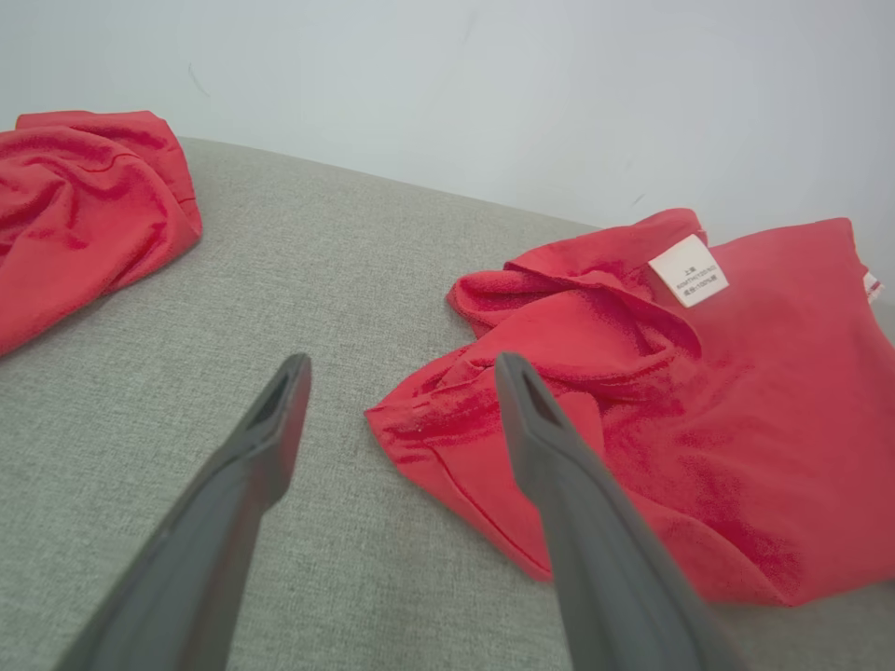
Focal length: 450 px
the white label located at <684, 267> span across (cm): 2.6
